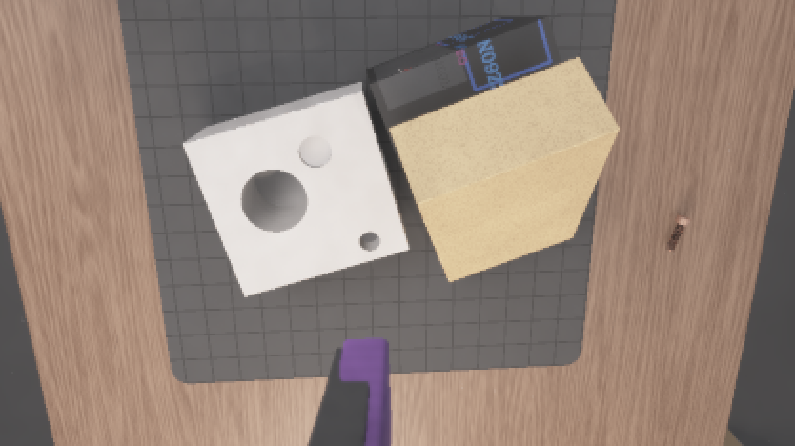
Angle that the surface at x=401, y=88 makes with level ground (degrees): 0
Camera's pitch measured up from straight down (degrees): 21
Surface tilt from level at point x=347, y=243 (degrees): 0
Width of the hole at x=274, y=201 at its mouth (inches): 1.5
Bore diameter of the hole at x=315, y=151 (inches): 0.7
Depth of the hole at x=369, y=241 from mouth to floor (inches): 0.6
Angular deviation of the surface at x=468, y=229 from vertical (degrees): 41
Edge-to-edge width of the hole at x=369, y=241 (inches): 0.5
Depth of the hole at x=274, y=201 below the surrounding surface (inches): 1.8
